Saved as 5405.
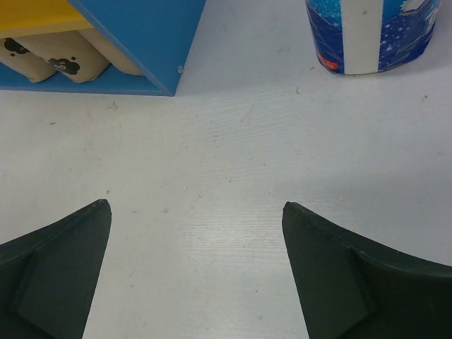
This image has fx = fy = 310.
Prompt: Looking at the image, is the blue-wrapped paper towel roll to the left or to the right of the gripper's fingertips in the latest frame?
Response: right

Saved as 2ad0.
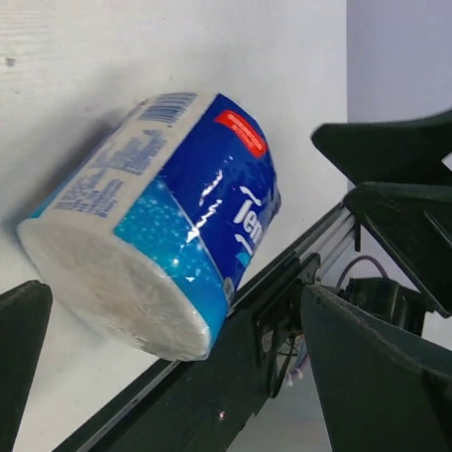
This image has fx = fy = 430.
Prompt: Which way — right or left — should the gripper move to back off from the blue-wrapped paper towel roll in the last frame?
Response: right

